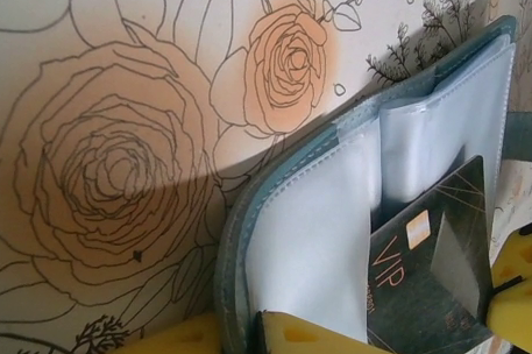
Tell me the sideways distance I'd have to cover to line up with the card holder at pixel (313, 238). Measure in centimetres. 1.6 centimetres to the right
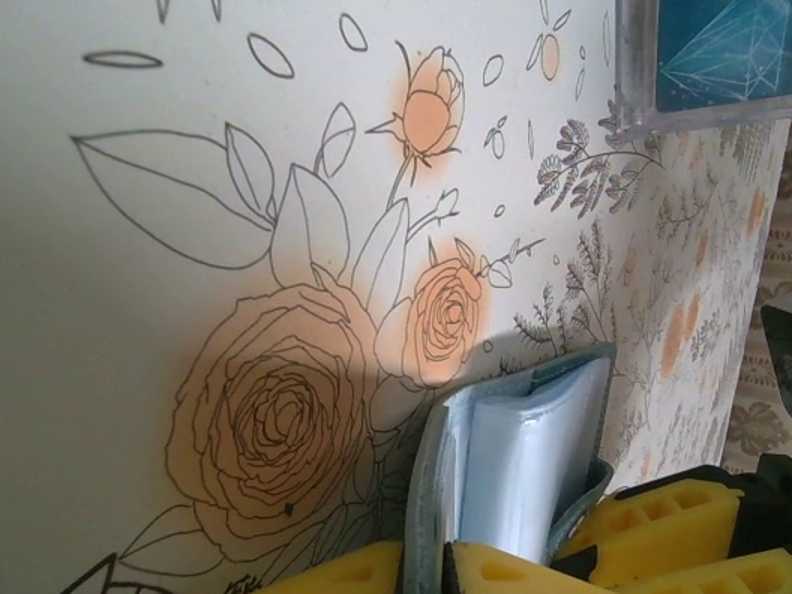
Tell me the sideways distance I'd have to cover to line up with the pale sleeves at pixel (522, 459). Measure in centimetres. 2.2 centimetres to the right
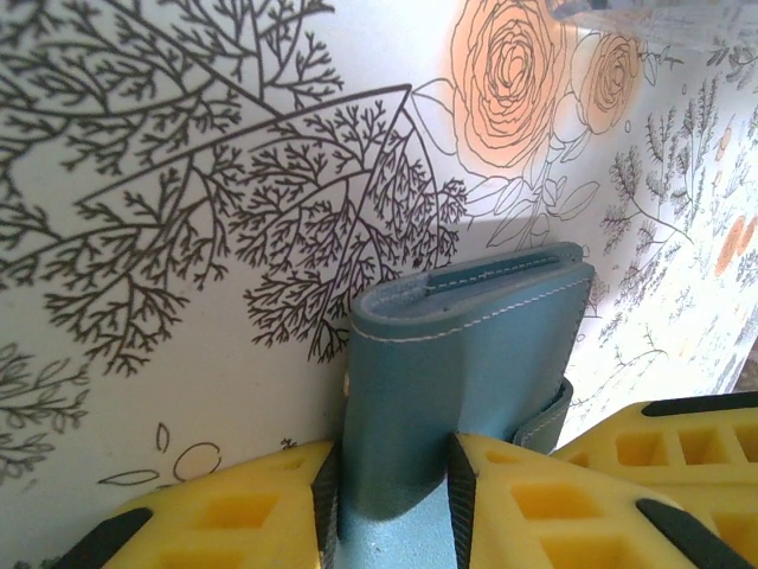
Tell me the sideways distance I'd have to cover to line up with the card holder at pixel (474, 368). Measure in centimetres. 1.5 centimetres to the right
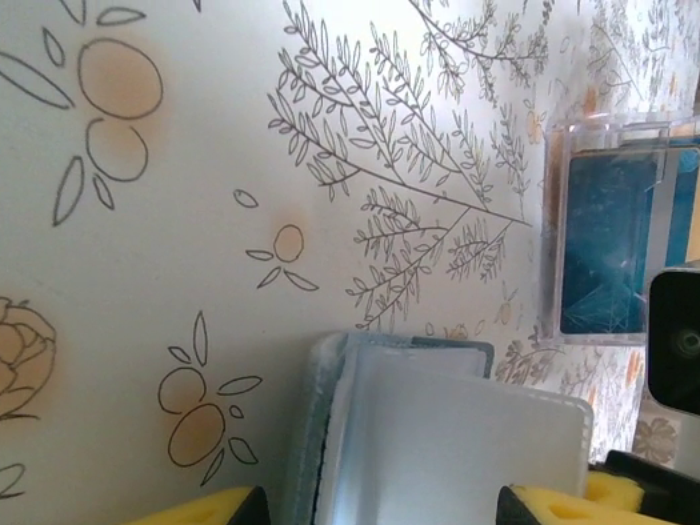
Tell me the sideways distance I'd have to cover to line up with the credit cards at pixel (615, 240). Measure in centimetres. 10.6 centimetres to the right
